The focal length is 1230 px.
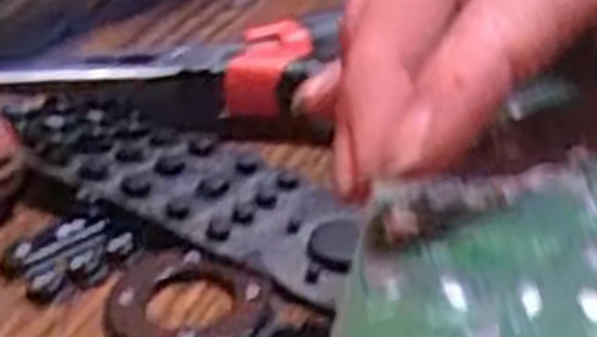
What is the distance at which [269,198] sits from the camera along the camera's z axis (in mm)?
288

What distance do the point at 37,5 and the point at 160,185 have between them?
0.364ft

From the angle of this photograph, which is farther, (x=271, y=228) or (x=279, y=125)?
(x=279, y=125)

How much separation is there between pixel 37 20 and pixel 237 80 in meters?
0.09

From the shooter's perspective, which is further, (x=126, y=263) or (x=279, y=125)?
(x=279, y=125)

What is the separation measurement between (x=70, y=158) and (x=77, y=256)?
30mm

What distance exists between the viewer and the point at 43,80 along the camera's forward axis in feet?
1.01

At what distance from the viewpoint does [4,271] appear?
273 millimetres

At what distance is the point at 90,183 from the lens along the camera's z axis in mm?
283

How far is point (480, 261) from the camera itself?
170 mm

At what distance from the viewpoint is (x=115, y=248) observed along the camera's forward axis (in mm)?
276

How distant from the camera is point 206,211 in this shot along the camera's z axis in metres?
0.28

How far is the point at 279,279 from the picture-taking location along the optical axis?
26.6 centimetres

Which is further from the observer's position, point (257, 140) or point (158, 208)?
point (257, 140)

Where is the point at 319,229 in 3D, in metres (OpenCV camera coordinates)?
(0.005, 0.014, 0.279)

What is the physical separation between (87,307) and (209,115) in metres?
0.07

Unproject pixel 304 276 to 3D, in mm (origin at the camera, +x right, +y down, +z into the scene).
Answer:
(1, 23, 266)

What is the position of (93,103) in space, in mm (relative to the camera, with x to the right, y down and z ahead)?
(-49, -16, 306)

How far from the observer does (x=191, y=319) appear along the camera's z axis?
0.851 feet
